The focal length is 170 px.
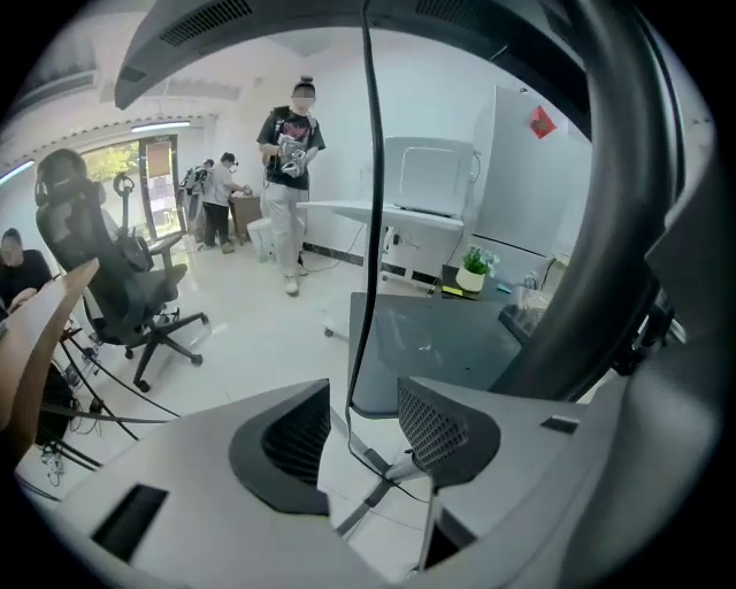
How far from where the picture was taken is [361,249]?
2065 millimetres

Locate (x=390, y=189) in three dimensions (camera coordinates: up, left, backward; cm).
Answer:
(37.1, -9.0, -57.4)

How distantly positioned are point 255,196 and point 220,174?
67.8cm

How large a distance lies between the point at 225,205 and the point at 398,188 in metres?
2.879

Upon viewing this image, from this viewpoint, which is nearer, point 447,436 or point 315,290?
point 447,436

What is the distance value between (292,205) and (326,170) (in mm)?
867

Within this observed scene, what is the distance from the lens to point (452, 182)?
47.0 centimetres

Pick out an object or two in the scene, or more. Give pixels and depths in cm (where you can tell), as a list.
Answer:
- floor (253, 334): 98.9 cm
- black cable (377, 171)

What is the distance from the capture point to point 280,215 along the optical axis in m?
1.268

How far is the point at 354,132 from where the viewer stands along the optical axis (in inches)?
58.17

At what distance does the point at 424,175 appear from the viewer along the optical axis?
1.634 feet

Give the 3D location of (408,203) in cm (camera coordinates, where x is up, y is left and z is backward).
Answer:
(31.3, -15.3, -56.8)

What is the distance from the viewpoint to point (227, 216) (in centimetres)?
213.7

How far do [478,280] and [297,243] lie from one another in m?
1.431

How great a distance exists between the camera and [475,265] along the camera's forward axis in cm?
65.2

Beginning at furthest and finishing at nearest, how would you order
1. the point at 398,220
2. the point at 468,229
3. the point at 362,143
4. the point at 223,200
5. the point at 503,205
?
the point at 223,200, the point at 362,143, the point at 468,229, the point at 503,205, the point at 398,220

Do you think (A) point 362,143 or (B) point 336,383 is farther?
(A) point 362,143

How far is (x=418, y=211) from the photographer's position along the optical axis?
57.3cm
